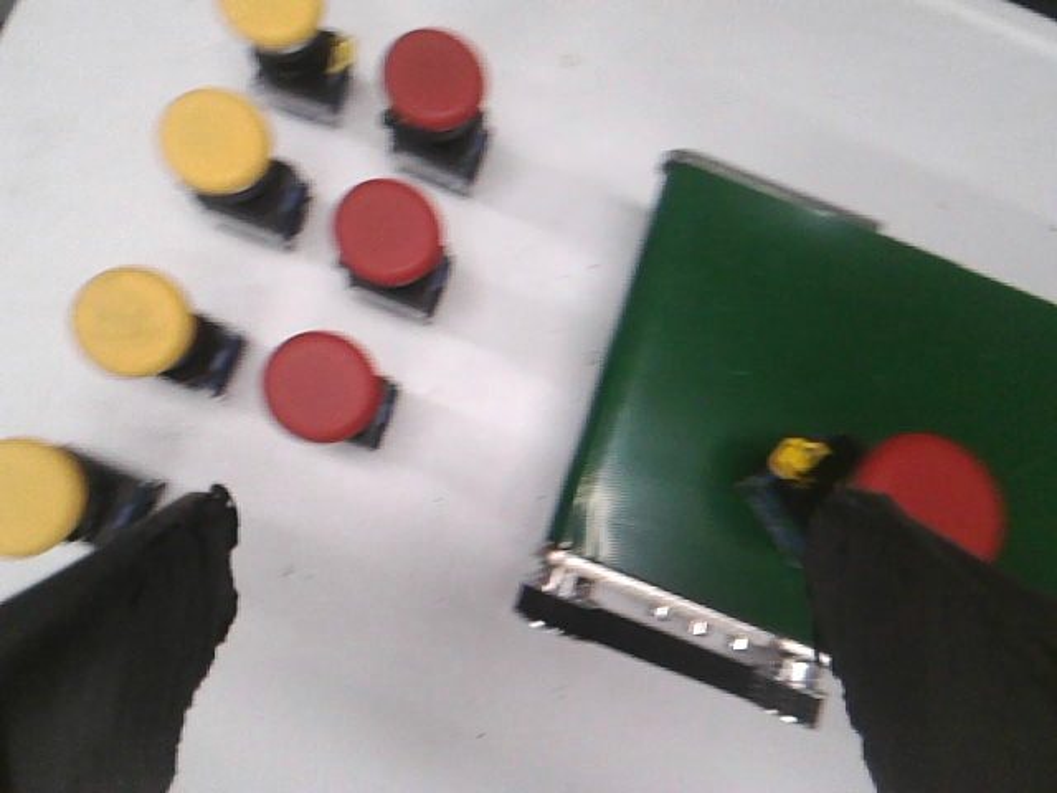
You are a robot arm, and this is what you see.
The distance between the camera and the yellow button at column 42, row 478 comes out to 25 cm.
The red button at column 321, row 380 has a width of 4 cm.
